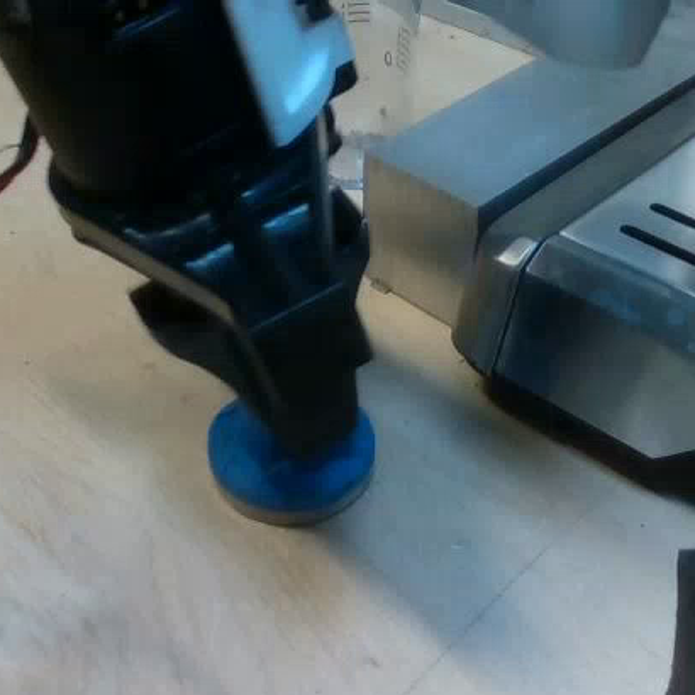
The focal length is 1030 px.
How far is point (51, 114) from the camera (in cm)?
21.0
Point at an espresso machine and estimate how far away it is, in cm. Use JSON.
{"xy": [628, 273], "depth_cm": 28.8}
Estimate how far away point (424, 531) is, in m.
0.298
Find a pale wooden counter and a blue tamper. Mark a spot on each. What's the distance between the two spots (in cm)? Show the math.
Pale wooden counter: at (0, 441), depth: about 33.0 cm
Blue tamper: at (292, 475), depth: about 29.7 cm
Gap in the image plane: about 9.3 cm
Depth gap = 33.0 - 29.7 = 3.3 cm
Distance = sqrt(gap in the image plane^2 + depth gap^2) = sqrt(9.3^2 + 3.3^2) = 9.9 cm
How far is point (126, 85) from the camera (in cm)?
19.9
